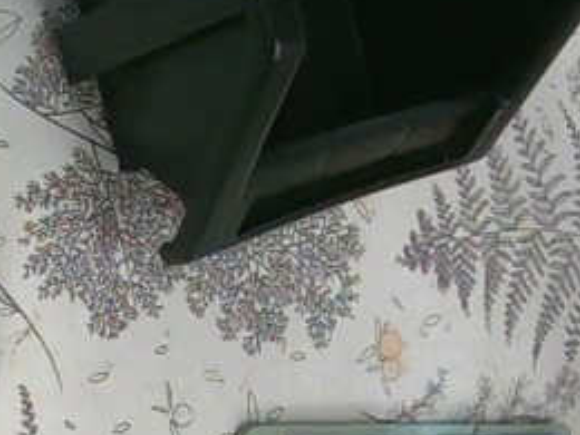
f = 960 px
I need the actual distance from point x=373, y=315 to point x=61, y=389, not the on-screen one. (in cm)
11.6 centimetres
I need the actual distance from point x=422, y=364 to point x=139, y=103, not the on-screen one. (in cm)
14.4 centimetres
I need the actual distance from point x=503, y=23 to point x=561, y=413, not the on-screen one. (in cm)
16.7 centimetres
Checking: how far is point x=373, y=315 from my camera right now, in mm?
316 millimetres
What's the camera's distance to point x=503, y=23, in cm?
28.3 centimetres
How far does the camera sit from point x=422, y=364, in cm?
33.1 centimetres
